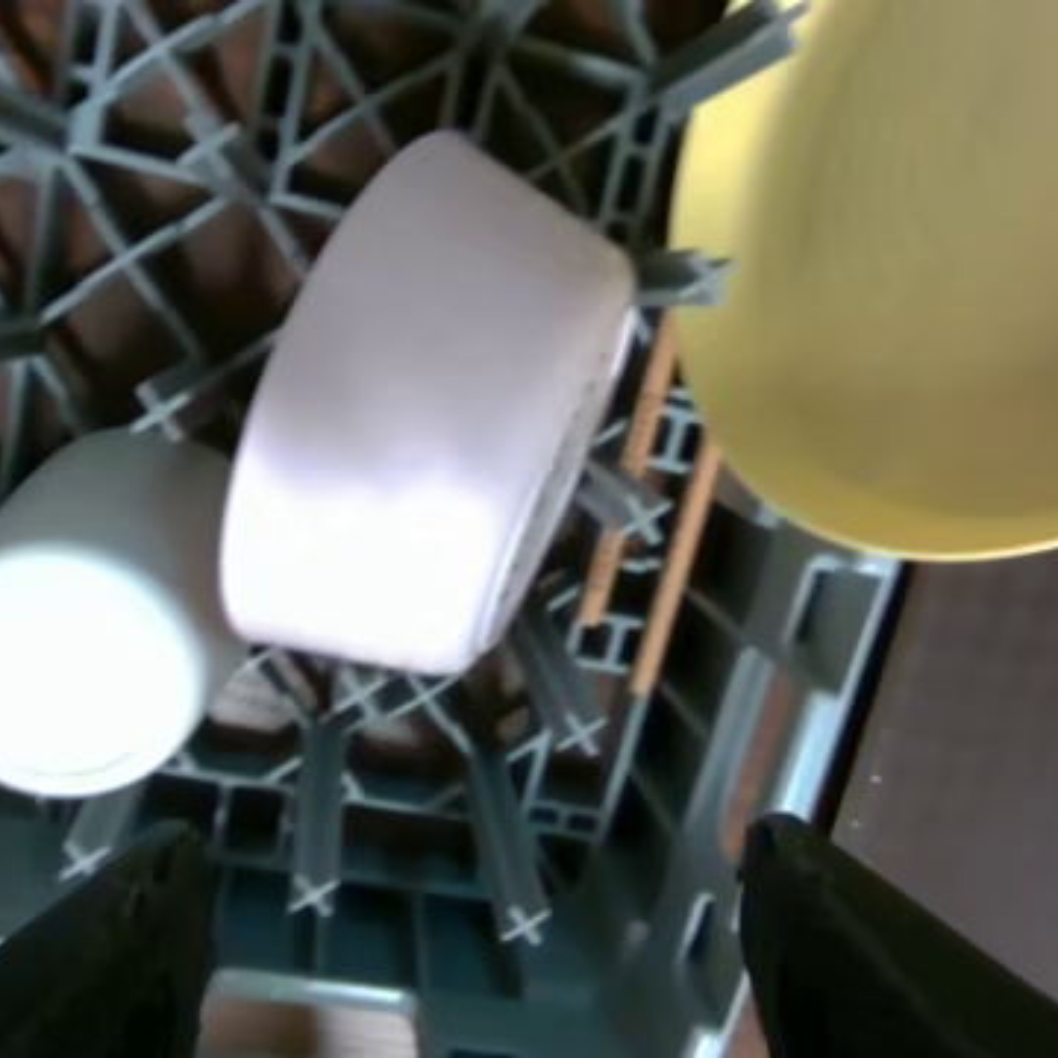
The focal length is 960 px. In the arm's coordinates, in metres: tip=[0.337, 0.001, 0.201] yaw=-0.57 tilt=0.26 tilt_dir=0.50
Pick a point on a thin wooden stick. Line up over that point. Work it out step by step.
Thin wooden stick: pixel (686, 542)
Where the gripper would land: (399, 606)
Gap right in the picture ≈ 0.095 m
Gap up in the picture ≈ -0.015 m, after correcting for the viewing angle (in raw pixels, the point is above the landing spot)
Picture right, in the arm's axes = (cos(yaw), sin(yaw)) = (cos(-0.57), sin(-0.57)) = (0.842, -0.540)
Picture up, in the arm's axes = (-sin(yaw), cos(yaw)) = (0.540, 0.842)
Move = gap right × picture right + gap up × picture up = 0.095 × (0.842, -0.540) + (-0.015) × (0.540, 0.842) = (0.072, -0.064) m
Target = tip + move = (0.337, 0.001) + (0.072, -0.064) = (0.409, -0.063) m
Length of the move = √(0.072² + (-0.064)²) = 0.096 m
Lined up before the move (within 0.02 m)? 0.096 ≥ 0.02, so no
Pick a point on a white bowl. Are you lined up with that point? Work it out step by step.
White bowl: pixel (412, 442)
Where the gripper would land: (399, 606)
Gap right in the picture ≈ 0.002 m
Gap up in the picture ≈ 0.032 m
Picture right, in the arm's axes = (cos(yaw), sin(yaw)) = (cos(-0.57), sin(-0.57)) = (0.842, -0.540)
Picture up, in the arm's axes = (-sin(yaw), cos(yaw)) = (0.540, 0.842)
Move = gap right × picture right + gap up × picture up = 0.002 × (0.842, -0.540) + 0.032 × (0.540, 0.842) = (0.019, 0.026) m
Target = tip + move = (0.337, 0.001) + (0.019, 0.026) = (0.356, 0.027) m
Length of the move = √(0.019² + 0.026²) = 0.032 m
Lined up (within 0.02 m)? 0.032 ≥ 0.02, so no
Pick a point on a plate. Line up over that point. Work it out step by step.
Plate: pixel (991, 265)
Where the gripper would land: (399, 606)
Gap right in the picture ≈ 0.123 m
Gap up in the picture ≈ 0.065 m
Picture right, in the arm's axes = (cos(yaw), sin(yaw)) = (cos(-0.57), sin(-0.57)) = (0.842, -0.540)
Picture up, in the arm's axes = (-sin(yaw), cos(yaw)) = (0.540, 0.842)
Move = gap right × picture right + gap up × picture up = 0.123 × (0.842, -0.540) + 0.065 × (0.540, 0.842) = (0.139, -0.012) m
Target = tip + move = (0.337, 0.001) + (0.139, -0.012) = (0.476, -0.011) m
Length of the move = √(0.139² + (-0.012)²) = 0.140 m
Lined up before the move (within 0.02 m)? 0.140 ≥ 0.02, so no
